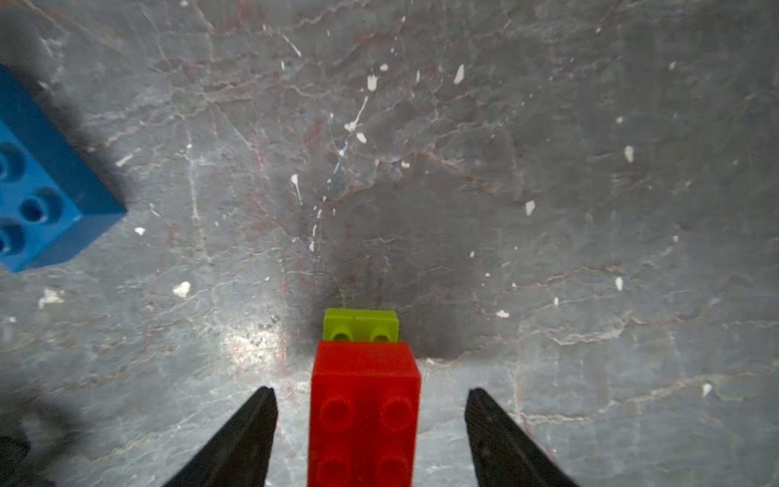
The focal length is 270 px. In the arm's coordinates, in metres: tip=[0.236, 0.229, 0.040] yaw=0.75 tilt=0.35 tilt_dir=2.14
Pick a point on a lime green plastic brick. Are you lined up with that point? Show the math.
Lime green plastic brick: at (350, 325)
Where the gripper would land: (378, 399)
Offset right in the image: about -0.011 m
Offset up in the image: about 0.019 m
Image right, in the arm's axes = (cos(yaw), sin(yaw)) = (cos(0.75), sin(0.75)) = (0.732, 0.682)
Image up, in the arm's axes = (-sin(yaw), cos(yaw)) = (-0.682, 0.732)
Move = offset right * image right + offset up * image up = -0.011 * (0.732, 0.682) + 0.019 * (-0.682, 0.732) = (-0.021, 0.006) m
New position = tip + move = (0.236, 0.229) + (-0.021, 0.006) = (0.215, 0.235) m
Length of the move = sqrt((-0.021)^2 + 0.006^2) = 0.022 m
Lined up (within 0.02 m)? 0.022 >= 0.02, so no
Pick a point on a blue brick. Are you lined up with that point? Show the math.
Blue brick: at (58, 205)
Where the gripper would land: (378, 399)
Offset right in the image: about -0.105 m
Offset up in the image: about 0.062 m
Image right, in the arm's axes = (cos(yaw), sin(yaw)) = (cos(0.75), sin(0.75)) = (0.732, 0.682)
Image up, in the arm's axes = (-sin(yaw), cos(yaw)) = (-0.682, 0.732)
Move = offset right * image right + offset up * image up = -0.105 * (0.732, 0.682) + 0.062 * (-0.682, 0.732) = (-0.119, -0.026) m
New position = tip + move = (0.236, 0.229) + (-0.119, -0.026) = (0.117, 0.203) m
Length of the move = sqrt((-0.119)^2 + (-0.026)^2) = 0.122 m
Lined up (within 0.02 m)? 0.122 >= 0.02, so no
